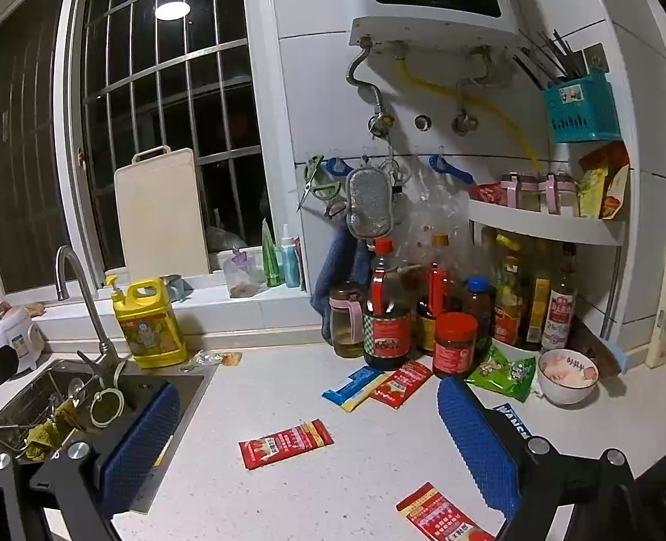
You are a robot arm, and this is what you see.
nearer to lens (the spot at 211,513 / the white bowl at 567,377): the spot at 211,513
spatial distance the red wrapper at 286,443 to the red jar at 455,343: 33.5 cm
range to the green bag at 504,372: 51.0 cm
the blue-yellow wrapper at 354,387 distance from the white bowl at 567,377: 42.5 cm
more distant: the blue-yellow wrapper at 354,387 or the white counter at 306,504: the blue-yellow wrapper
